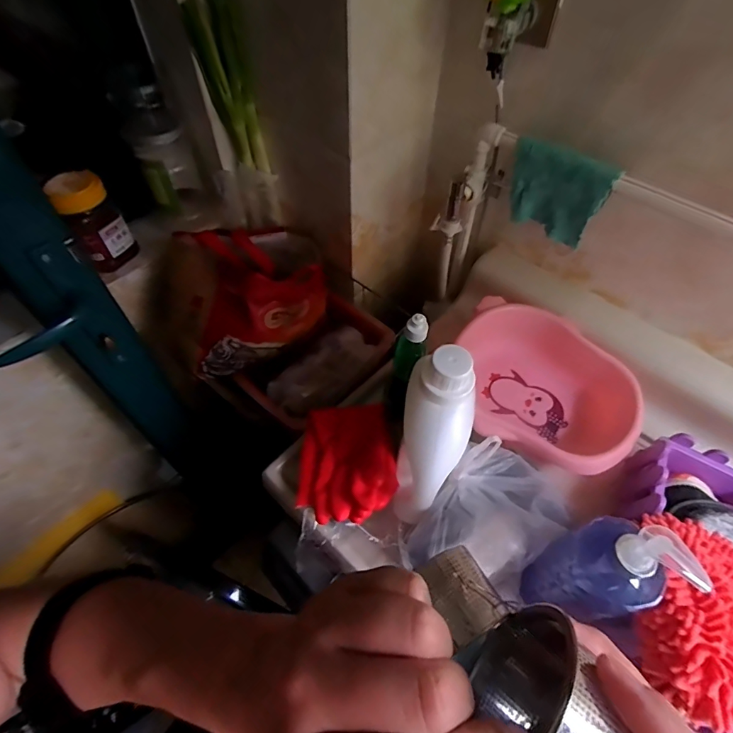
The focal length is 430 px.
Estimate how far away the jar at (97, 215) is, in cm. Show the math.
Edge pixels: (63, 172), (122, 265)
Physical span ≈ 18.4 cm
Span in the image = √((122 - 63)² + (265 - 172)²) = 110 px
Distance = focal length · physical span / span in the image = 430 · 18.4 / 110 = 71.9 cm
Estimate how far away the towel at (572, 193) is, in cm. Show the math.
Edge pixels: (515, 149), (613, 189)
Physical span ≈ 15.4 cm
Span in the image = √((613 - 515)² + (189 - 149)²) = 106 px
Distance = focal length · physical span / span in the image = 430 · 15.4 / 106 = 62.5 cm
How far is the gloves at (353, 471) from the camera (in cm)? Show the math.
Edge pixels: (359, 405), (359, 524)
Physical span ≈ 16.2 cm
Span in the image = 524 - 405 = 119 px
Distance = focal length · physical span / span in the image = 430 · 16.2 / 119 = 58.5 cm
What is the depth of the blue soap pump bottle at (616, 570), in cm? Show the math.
Edge pixels: (519, 594), (688, 548)
Physical span ≈ 17.8 cm
Span in the image = √((688 - 519)² + (594 - 548)²) = 175 px
Distance = focal length · physical span / span in the image = 430 · 17.8 / 175 = 43.7 cm
